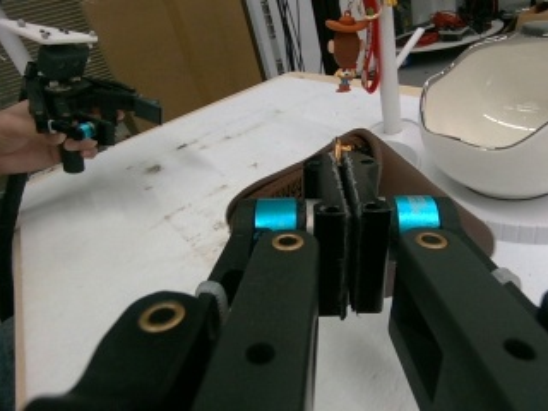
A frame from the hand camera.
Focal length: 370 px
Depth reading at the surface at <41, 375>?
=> Approximately 0.262 m
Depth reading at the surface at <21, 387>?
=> Approximately 0.258 m
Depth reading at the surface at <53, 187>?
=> Approximately 0.563 m
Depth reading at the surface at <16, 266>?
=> Approximately 0.398 m
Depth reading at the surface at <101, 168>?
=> Approximately 0.580 m
